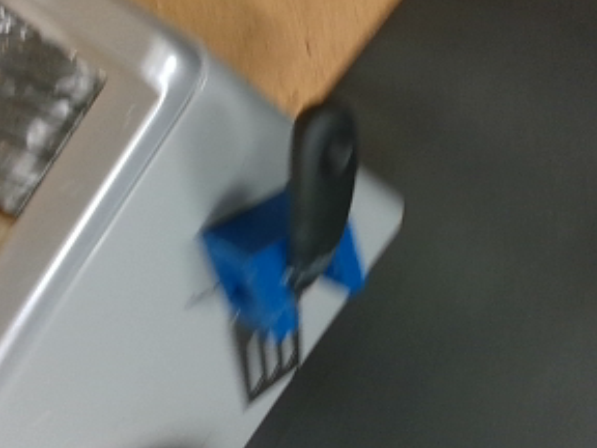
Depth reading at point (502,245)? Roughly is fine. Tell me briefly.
Roughly 50 cm.

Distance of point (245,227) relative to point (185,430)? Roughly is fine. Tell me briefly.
~13 cm

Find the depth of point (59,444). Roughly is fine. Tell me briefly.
Around 27 cm.

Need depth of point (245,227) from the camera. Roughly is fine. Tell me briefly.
Roughly 26 cm from the viewpoint.

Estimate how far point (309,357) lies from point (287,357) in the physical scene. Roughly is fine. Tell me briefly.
Straight line: 19 cm.

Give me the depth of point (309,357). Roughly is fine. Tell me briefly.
54 cm from the camera.

